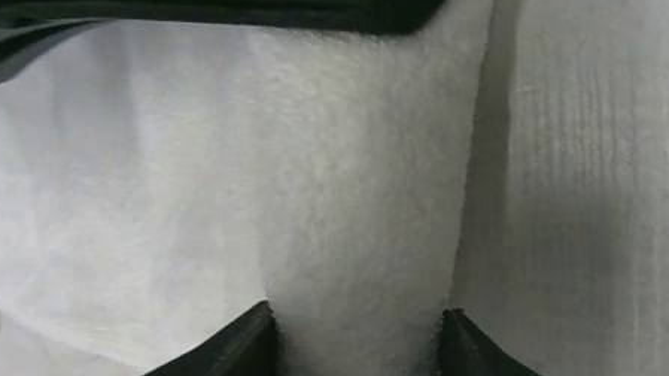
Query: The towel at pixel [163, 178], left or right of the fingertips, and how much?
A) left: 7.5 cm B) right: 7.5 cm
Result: A) left: 7.5 cm
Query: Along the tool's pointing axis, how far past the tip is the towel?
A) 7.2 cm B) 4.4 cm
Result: A) 7.2 cm
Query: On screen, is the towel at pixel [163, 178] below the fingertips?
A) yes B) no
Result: B) no
